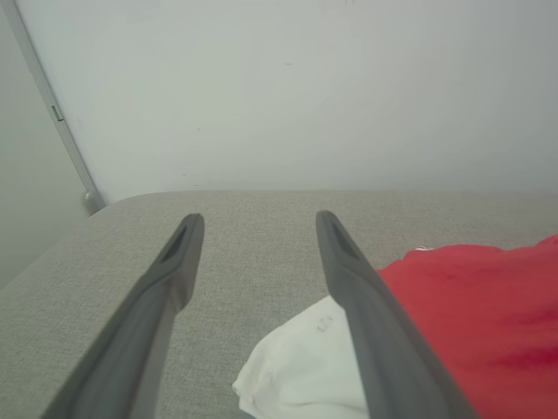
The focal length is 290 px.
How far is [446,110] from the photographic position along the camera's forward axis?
1.711 feet

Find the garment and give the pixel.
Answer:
[512,313]

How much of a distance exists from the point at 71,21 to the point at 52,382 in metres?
0.661

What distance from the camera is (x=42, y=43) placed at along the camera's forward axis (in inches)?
22.50

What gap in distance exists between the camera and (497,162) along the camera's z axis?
0.555 m

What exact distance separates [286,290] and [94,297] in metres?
0.190

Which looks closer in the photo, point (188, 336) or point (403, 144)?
point (188, 336)

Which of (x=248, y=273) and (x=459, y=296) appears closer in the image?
(x=459, y=296)

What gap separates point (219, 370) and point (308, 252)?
140 millimetres

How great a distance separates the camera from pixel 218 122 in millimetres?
610

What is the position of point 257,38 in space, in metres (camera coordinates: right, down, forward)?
(-0.039, -0.315, 0.511)

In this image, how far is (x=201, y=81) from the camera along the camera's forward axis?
568 millimetres

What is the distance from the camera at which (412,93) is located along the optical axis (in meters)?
0.516

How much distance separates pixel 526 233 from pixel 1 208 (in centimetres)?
84.2

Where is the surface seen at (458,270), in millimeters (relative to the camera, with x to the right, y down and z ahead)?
(154, 52, 246)

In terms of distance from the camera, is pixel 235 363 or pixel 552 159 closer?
pixel 235 363

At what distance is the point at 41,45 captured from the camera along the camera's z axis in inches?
22.55

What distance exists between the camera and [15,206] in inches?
21.91
